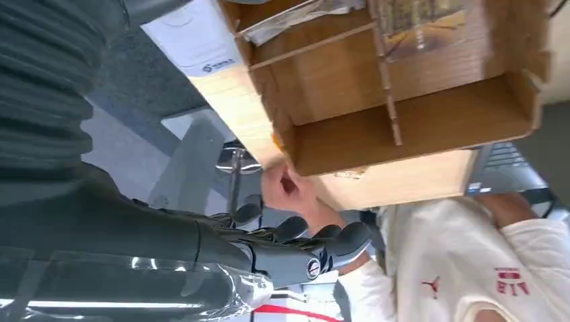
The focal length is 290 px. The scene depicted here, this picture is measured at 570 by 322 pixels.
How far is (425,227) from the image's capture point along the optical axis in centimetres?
81.2

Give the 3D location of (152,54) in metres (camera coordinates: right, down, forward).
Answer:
(-0.541, -0.443, 1.178)

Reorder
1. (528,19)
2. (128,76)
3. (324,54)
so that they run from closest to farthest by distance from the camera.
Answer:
(528,19) → (324,54) → (128,76)

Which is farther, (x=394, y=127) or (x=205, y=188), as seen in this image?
(x=205, y=188)

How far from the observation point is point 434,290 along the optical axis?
0.737 m

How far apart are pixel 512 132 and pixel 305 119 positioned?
17.5cm

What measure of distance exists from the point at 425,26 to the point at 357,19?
0.218 feet

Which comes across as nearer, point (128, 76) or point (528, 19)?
point (528, 19)

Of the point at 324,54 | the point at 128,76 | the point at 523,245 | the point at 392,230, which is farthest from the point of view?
the point at 128,76

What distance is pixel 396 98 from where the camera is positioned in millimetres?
273

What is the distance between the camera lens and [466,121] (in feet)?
0.782

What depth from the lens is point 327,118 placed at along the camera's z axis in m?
0.297

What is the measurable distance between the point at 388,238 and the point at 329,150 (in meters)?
0.779

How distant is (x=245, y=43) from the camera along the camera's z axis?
0.745ft

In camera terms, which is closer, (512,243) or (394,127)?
(394,127)

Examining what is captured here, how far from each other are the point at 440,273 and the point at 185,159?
109.9cm

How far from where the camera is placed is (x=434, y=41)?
237 mm

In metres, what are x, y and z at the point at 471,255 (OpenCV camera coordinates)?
(0.479, 0.239, 0.743)

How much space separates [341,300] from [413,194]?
10.121 ft

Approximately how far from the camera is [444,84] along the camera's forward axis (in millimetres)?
257

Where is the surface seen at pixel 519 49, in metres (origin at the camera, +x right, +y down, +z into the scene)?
(0.172, -0.083, 0.212)

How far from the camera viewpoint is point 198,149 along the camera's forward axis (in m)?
1.438

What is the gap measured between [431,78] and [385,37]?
0.056 metres
